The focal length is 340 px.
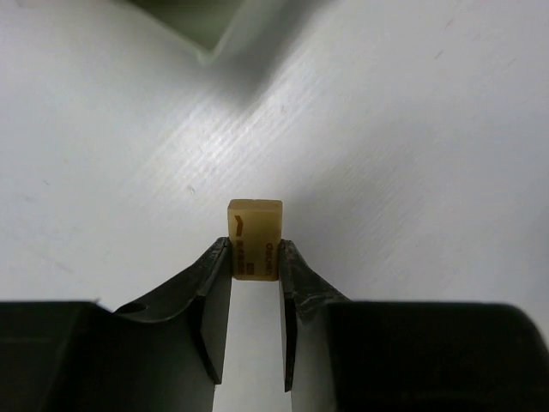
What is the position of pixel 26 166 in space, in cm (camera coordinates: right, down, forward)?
(-18.2, -3.3, 25.1)

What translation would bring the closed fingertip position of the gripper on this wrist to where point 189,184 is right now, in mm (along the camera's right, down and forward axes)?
(-53, -36, 102)

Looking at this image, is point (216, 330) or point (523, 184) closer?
point (216, 330)

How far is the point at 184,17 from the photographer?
23.3cm

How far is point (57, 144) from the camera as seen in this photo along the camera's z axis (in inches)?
9.76

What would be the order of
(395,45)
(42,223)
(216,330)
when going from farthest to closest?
1. (42,223)
2. (395,45)
3. (216,330)

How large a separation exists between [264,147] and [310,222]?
6.6cm

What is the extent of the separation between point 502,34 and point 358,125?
11.5 cm

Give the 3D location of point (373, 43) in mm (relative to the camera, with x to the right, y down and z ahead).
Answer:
(74, -116, 234)

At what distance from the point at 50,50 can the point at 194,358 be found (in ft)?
0.853

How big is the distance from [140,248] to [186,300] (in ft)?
0.646

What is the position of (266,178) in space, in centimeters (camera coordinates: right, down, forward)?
(-0.1, -2.3, 24.9)

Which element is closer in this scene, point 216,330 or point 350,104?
point 216,330

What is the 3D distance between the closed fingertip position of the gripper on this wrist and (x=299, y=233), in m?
0.110

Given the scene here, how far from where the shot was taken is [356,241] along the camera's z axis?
0.256 meters

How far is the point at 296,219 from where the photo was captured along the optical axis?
0.254 m

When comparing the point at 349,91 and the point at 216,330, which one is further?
the point at 349,91

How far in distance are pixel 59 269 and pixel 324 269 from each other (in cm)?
20.8

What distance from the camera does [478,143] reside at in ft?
0.796

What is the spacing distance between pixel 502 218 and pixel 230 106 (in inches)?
8.63

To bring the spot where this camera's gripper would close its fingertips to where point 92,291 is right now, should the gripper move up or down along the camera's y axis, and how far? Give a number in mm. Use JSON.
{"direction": "down", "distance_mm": 48}

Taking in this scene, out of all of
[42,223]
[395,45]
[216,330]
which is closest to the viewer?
[216,330]

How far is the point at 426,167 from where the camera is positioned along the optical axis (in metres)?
0.246

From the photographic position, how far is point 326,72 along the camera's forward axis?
0.237 meters

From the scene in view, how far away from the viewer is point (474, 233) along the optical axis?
9.97 inches

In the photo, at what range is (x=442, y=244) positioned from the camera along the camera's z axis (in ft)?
0.836

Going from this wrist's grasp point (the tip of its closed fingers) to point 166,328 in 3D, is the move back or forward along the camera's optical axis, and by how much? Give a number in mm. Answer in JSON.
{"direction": "back", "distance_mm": 93}
